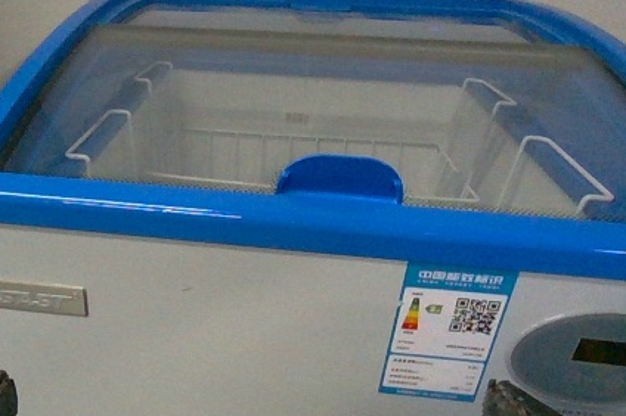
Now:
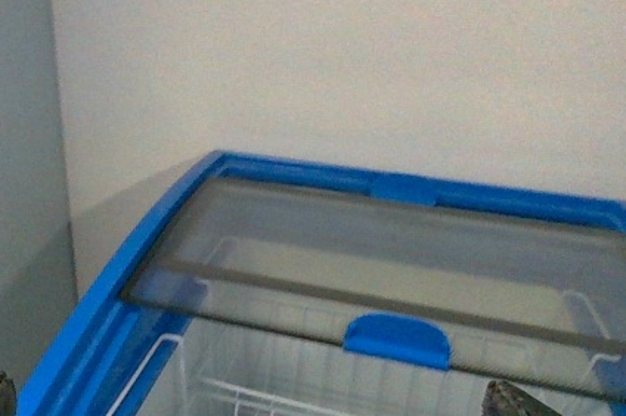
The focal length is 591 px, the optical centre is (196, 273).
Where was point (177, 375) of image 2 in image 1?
[128, 158]
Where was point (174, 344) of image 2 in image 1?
[122, 126]
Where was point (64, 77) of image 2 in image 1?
out of view
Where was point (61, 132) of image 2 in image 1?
out of view
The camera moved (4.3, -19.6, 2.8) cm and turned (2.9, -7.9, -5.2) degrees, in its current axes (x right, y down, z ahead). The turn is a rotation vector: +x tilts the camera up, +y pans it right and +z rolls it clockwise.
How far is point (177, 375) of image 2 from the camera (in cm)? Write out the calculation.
Match in image 1: (128, 158)
Lens distortion: small
With the camera's turn undone = (128, 158) rotated by (-2.9, 7.9, 5.2) degrees = (219, 187)
Parallax in y = 187 - 375 = -188 px
Pixels from centre = 187 - 273 = -86 px
Depth = (focal length · move down - pixels from centre · move ahead) / parallax = (591 · (-19.6) - (-86) · 2.8) / (-188) = (-11583.6 - (-240.8)) / (-188) = -11342.8 / (-188) = 60.3 cm
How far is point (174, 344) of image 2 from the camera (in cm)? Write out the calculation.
Match in image 1: (122, 126)
Lens distortion: small
With the camera's turn undone = (122, 126) rotated by (-2.9, 7.9, 5.2) degrees = (216, 156)
Parallax in y = 156 - 344 = -188 px
Pixels from centre = 156 - 273 = -117 px
Depth = (focal length · move down - pixels from centre · move ahead) / parallax = (591 · (-19.6) - (-117) · 2.8) / (-188) = (-11583.6 - (-327.6)) / (-188) = -11256 / (-188) = 59.9 cm
